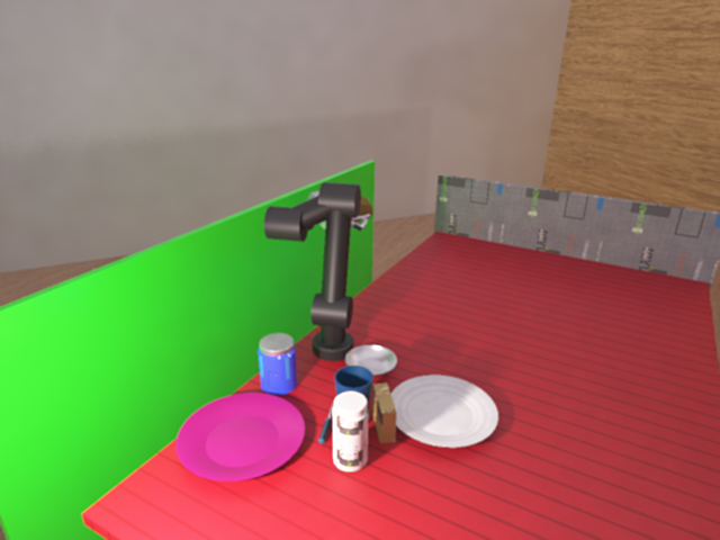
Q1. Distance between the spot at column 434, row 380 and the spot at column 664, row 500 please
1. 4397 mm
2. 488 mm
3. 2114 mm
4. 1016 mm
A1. 2

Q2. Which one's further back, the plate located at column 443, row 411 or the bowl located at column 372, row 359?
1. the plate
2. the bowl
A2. 2

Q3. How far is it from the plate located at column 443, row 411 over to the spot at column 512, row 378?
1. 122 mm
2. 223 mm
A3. 2

